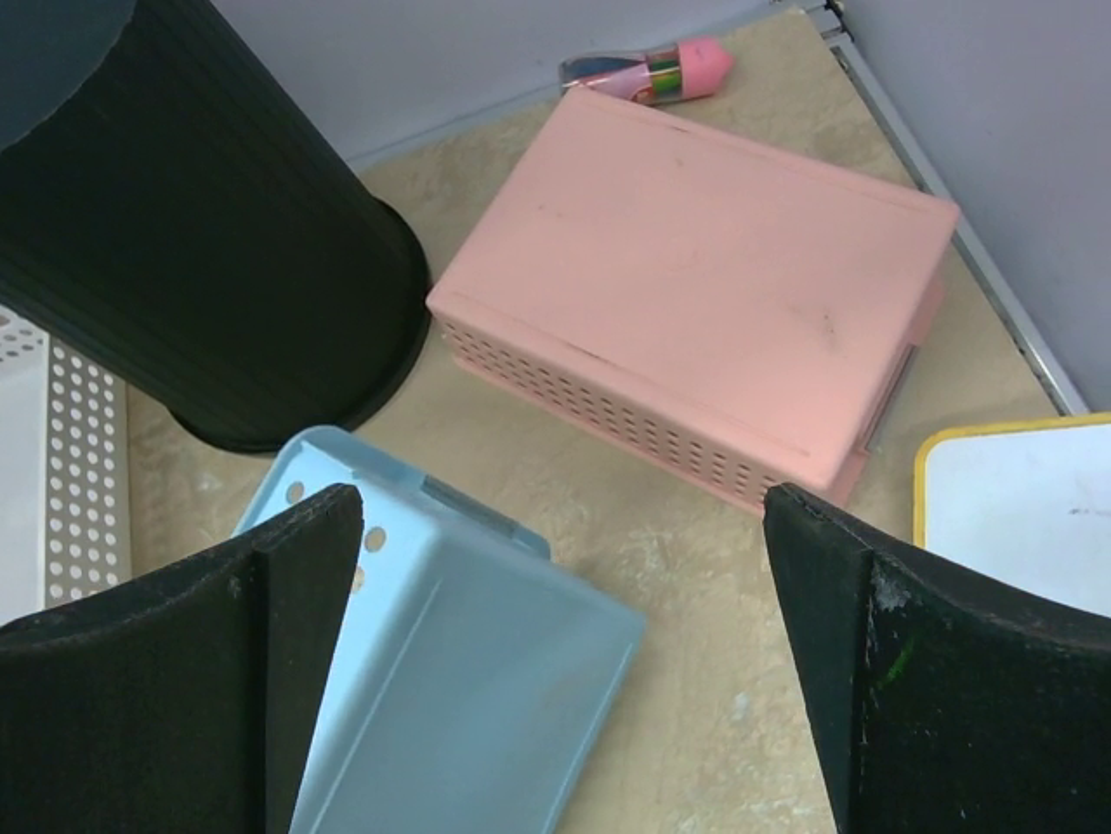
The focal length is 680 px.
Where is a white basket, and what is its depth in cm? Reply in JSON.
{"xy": [63, 407], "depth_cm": 48.1}
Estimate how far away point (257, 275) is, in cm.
37.9
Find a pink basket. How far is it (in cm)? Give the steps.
Location: (716, 299)
Endpoints: (617, 442), (757, 145)
Apparent span = √((757 - 617)² + (442 - 145)²) = 328 px
Real span ≈ 20.8 cm
Depth = focal length × real span / apparent span = 680 × 20.8 / 328 = 43.1 cm
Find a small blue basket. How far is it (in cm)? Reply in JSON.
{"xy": [479, 664], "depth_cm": 26.0}
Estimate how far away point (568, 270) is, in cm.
42.2
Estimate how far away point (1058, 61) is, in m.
0.384
